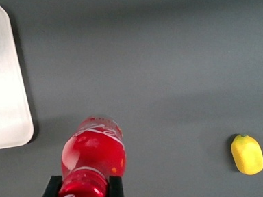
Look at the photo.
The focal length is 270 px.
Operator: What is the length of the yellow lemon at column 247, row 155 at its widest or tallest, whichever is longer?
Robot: Around 78mm.
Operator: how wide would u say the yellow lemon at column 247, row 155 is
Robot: Around 51mm.
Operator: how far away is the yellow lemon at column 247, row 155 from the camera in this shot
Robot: Around 475mm.
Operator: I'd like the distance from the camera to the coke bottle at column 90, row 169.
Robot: Around 142mm.
